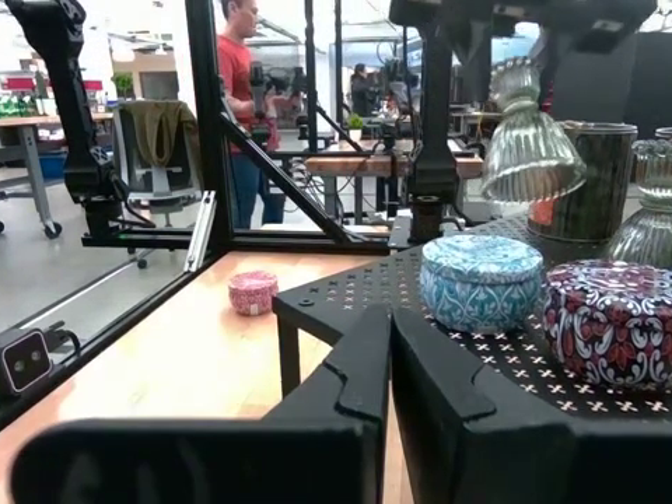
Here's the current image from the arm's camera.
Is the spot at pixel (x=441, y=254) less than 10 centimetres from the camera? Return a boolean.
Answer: False
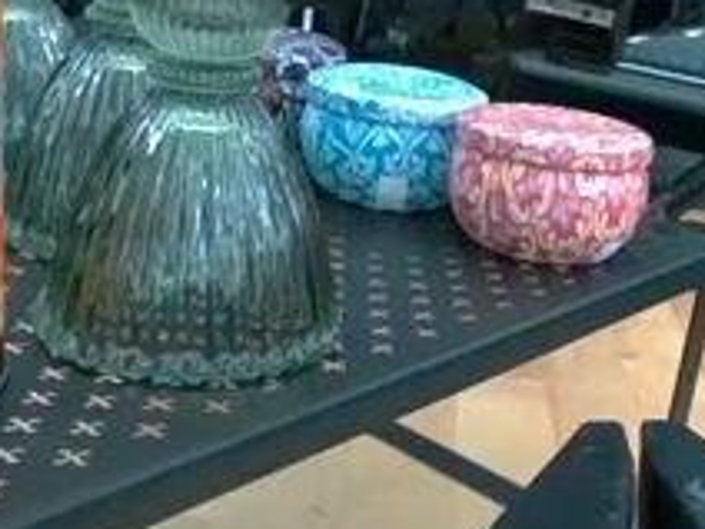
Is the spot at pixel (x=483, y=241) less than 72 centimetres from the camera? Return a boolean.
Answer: True
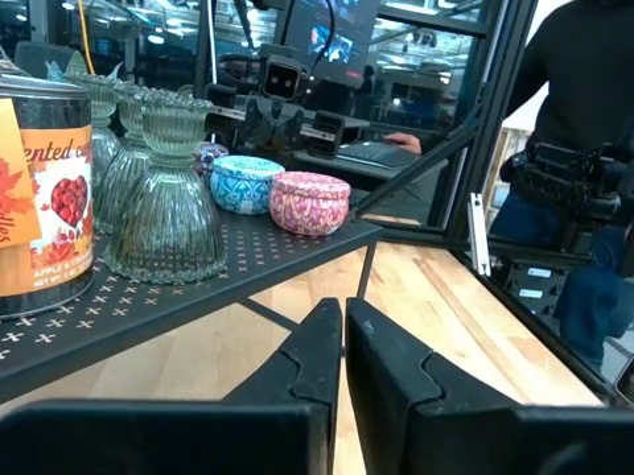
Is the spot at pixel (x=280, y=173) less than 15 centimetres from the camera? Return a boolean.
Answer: False
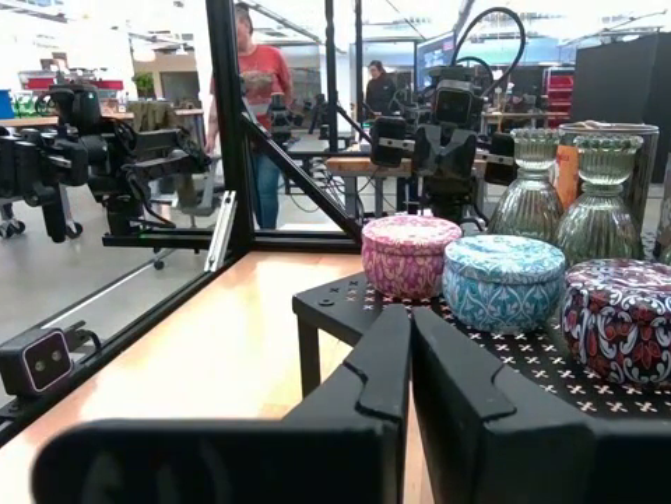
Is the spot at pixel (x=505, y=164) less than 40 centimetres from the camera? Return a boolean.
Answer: False
